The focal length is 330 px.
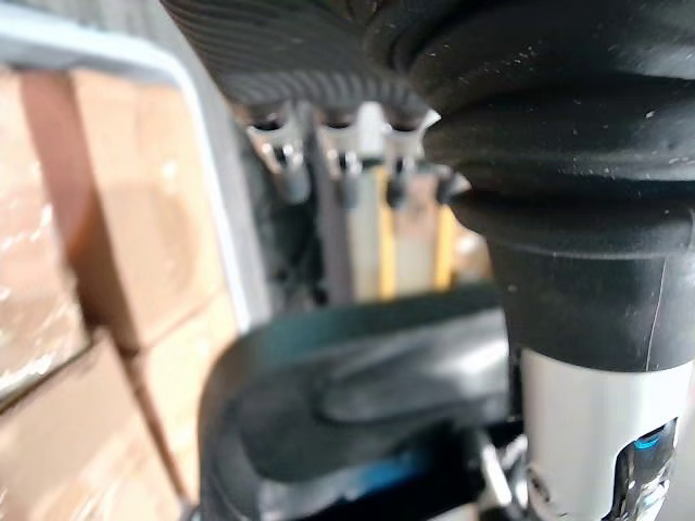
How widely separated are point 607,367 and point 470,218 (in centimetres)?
4.2

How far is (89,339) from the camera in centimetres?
28.1

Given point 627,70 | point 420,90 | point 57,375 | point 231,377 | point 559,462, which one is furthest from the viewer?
point 57,375

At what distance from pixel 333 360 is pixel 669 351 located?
108mm

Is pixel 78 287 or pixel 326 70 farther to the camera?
pixel 78 287

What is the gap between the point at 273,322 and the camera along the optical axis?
0.413 ft

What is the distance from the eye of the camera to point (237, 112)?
0.366 ft

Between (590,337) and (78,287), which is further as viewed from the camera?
(78,287)

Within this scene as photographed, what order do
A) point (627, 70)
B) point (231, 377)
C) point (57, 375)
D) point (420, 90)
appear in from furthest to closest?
point (57, 375)
point (231, 377)
point (420, 90)
point (627, 70)

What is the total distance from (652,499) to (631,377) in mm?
61

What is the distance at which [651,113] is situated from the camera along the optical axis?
0.044 m

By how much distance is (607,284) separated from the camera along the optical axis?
6.3cm

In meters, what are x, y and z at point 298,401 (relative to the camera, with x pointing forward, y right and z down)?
(0.165, -0.030, 0.066)

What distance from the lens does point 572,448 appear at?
0.293 ft

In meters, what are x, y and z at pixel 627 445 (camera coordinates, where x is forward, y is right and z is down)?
(0.092, 0.076, 0.049)

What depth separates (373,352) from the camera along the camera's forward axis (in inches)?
5.76

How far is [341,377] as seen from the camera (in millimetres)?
162

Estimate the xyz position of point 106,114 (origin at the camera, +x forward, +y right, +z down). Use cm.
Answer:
(27.2, -20.8, -12.9)

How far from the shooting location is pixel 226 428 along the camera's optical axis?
5.54 inches

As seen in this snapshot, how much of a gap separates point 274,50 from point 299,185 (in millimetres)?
107

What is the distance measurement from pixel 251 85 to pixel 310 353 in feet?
0.305

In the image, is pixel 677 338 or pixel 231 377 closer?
pixel 677 338

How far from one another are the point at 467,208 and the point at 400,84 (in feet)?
0.163
